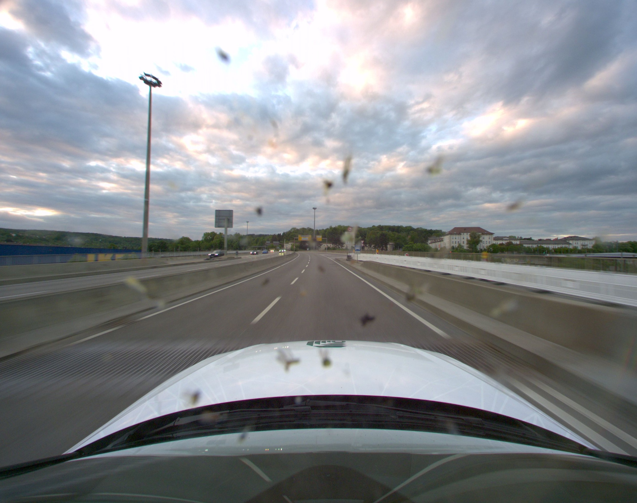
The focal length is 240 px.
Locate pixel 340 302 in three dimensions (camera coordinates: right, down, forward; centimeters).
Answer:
(54, 155, 711)

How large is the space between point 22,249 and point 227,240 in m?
42.9

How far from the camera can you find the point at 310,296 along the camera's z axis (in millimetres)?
8270

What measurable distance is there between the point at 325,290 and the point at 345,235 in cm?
2166

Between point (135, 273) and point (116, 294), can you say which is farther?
point (135, 273)

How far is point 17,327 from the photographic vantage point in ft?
14.2

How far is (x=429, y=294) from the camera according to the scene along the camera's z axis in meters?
7.07

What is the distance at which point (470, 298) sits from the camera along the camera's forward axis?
5.46m

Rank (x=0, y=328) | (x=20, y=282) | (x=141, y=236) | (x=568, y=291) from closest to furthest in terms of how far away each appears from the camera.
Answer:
1. (x=0, y=328)
2. (x=568, y=291)
3. (x=20, y=282)
4. (x=141, y=236)

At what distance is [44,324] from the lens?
15.6 feet

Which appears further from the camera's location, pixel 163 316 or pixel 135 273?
pixel 135 273

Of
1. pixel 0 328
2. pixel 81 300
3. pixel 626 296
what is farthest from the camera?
pixel 626 296

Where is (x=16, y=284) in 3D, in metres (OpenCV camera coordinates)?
(-14.31, 1.57, 11.12)

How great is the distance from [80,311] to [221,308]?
9.78 ft

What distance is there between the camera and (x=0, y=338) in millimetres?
4069

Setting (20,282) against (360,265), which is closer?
(20,282)

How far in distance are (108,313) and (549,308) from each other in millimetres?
8991

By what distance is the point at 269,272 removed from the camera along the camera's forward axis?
59.7 feet

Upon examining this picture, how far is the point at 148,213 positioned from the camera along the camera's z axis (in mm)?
40850

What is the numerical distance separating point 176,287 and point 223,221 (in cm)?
3342

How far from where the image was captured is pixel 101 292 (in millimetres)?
6074

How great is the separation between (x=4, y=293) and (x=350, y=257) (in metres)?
26.4

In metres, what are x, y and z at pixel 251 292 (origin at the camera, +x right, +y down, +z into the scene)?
(-2.77, 1.63, 9.27)
